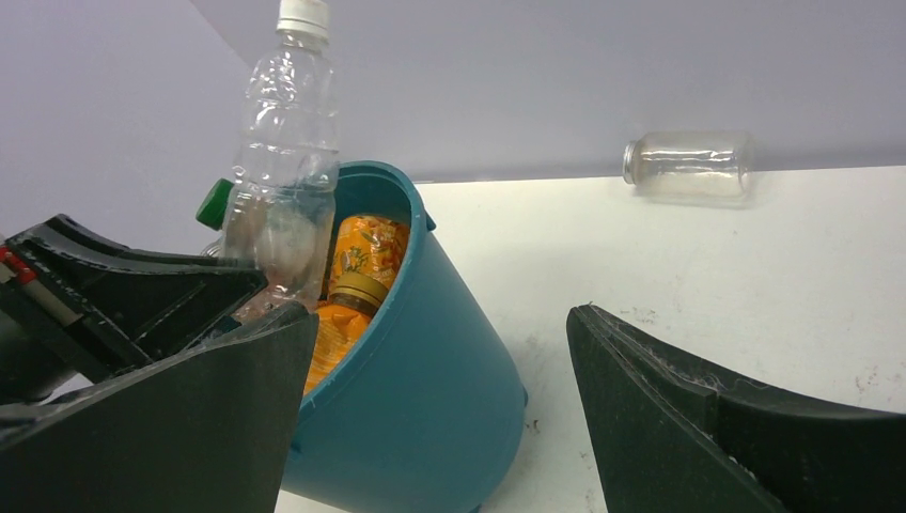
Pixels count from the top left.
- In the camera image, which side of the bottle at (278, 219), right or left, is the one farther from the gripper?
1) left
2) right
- 1)
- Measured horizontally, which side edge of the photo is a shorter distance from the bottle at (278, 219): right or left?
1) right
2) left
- 2)
